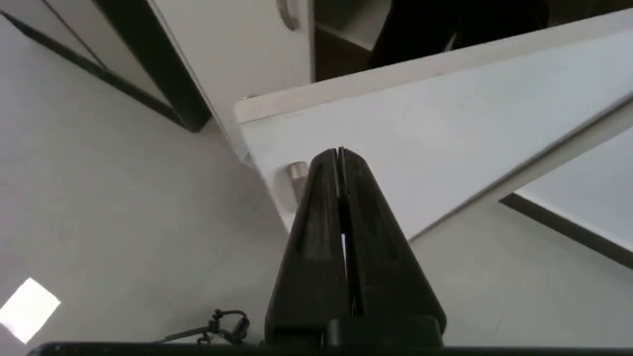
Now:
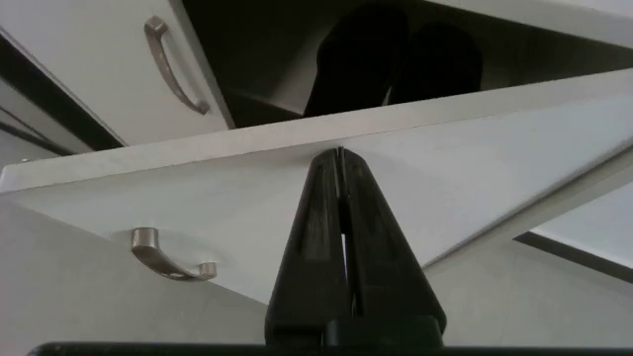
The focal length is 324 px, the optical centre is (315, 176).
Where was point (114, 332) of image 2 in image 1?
[146, 241]
